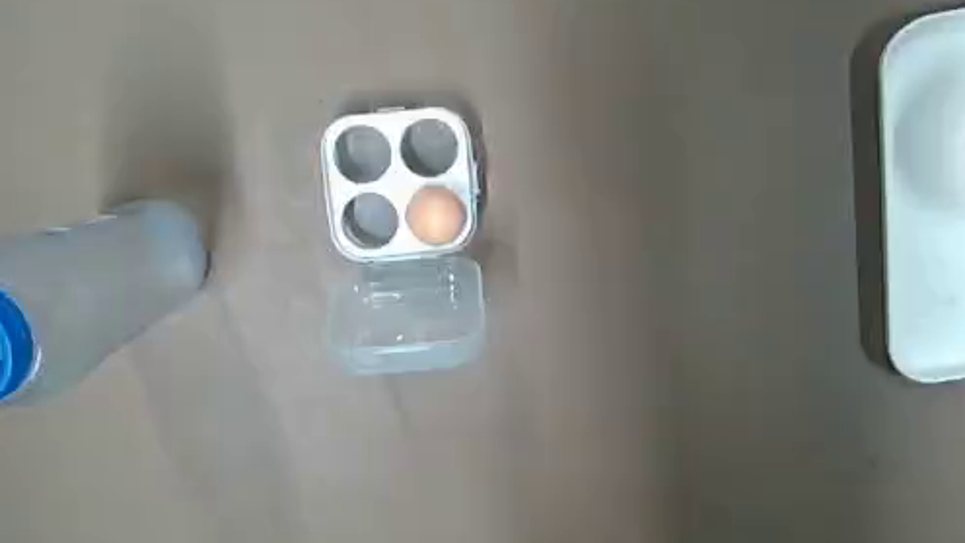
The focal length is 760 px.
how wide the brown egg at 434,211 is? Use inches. 1.6 inches.
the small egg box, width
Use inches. 4.2 inches.
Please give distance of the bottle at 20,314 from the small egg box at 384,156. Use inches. 10.4 inches.
